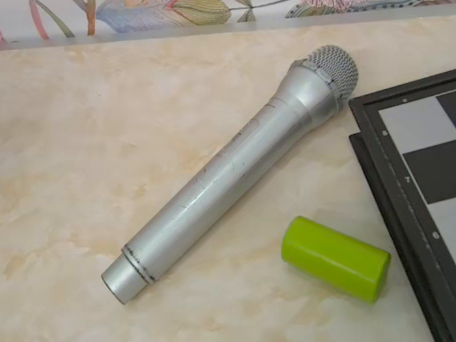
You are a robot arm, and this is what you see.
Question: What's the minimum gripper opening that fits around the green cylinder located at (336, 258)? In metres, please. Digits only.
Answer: 0.029

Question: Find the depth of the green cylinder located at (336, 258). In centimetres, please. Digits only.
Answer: 25.5

